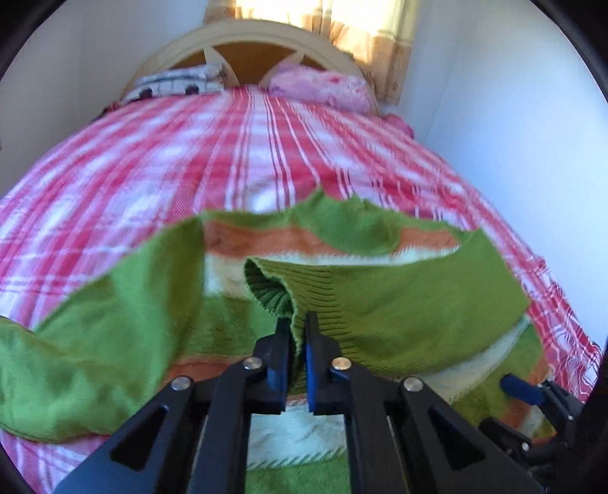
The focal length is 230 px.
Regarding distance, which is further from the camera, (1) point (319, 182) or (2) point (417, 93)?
(2) point (417, 93)

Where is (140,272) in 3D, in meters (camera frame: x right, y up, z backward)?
(-0.126, -0.010, -0.158)

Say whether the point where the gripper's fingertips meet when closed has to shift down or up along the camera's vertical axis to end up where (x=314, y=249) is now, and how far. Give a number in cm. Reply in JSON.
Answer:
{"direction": "up", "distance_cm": 4.5}

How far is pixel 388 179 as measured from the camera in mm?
397

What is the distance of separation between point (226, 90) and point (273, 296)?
4.471 feet

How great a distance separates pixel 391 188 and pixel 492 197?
149.5cm

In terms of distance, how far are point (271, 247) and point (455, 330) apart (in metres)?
0.184

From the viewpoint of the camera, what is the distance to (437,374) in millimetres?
139

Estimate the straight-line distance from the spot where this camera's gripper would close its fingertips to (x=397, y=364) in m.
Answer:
0.078

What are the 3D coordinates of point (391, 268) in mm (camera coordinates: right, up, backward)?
(87, -8, -202)

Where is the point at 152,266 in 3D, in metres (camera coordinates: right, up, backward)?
(-0.115, -0.006, -0.160)

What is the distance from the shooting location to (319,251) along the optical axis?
0.751 ft

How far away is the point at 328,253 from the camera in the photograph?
0.229m

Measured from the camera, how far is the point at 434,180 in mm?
497

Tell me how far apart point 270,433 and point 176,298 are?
113mm

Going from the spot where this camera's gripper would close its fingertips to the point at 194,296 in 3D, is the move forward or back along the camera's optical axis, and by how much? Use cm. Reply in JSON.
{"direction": "forward", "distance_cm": 3.3}

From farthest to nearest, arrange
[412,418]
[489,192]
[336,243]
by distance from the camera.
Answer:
[489,192] → [336,243] → [412,418]

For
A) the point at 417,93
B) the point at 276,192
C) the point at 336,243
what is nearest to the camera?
the point at 336,243

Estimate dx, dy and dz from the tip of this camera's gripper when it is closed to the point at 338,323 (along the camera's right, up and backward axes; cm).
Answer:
(2.7, -0.6, -1.4)

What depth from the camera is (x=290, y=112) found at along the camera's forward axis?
706 millimetres

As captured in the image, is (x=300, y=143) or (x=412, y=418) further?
(x=300, y=143)

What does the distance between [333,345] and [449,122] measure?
7.202 ft

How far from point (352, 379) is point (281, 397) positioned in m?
0.025

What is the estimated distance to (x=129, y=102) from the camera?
0.775 metres

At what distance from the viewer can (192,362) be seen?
12.8 cm

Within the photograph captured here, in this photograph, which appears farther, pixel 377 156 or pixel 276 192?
pixel 377 156

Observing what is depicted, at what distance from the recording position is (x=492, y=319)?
0.173m
